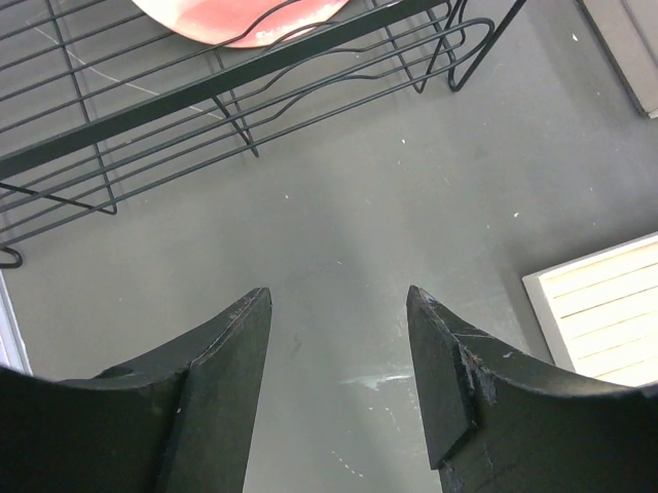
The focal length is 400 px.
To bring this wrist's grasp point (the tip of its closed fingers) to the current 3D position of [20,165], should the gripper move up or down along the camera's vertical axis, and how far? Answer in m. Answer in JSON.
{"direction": "up", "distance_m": 0.058}

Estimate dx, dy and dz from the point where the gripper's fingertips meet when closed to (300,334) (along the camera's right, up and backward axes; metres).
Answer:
(-0.027, -0.048, -0.161)

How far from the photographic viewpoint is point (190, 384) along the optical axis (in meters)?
0.074

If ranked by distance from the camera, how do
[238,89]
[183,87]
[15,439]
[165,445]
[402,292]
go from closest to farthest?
[15,439] < [165,445] < [183,87] < [402,292] < [238,89]

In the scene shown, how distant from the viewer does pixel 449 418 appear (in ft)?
0.304

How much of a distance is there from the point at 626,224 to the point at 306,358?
0.270 metres

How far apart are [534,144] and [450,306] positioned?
5.82 inches

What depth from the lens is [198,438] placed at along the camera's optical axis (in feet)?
0.254

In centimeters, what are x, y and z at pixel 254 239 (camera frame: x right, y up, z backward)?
(-6.4, 0.6, -32.1)

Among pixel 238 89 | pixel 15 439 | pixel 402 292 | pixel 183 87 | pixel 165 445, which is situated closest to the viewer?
pixel 15 439

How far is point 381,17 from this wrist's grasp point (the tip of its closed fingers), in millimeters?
130

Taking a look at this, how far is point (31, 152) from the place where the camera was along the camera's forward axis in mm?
183

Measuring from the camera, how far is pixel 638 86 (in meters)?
0.310

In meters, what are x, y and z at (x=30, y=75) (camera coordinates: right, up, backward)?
(-0.266, 0.151, -0.348)

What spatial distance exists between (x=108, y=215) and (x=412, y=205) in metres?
0.249

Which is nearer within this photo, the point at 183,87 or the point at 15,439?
the point at 15,439

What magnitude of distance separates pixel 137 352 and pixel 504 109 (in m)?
0.353

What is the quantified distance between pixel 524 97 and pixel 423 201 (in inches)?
4.82

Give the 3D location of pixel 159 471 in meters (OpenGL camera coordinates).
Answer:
(-0.029, -0.038, -0.067)

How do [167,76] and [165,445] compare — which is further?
[167,76]

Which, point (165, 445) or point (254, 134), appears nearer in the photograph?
point (165, 445)

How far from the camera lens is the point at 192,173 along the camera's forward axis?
0.330m

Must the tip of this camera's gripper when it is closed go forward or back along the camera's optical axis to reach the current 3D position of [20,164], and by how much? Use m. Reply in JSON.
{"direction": "forward", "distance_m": 0.039}

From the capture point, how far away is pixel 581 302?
294 mm

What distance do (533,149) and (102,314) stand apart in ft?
1.214

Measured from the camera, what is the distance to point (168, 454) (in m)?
0.065

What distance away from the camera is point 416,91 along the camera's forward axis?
0.331m
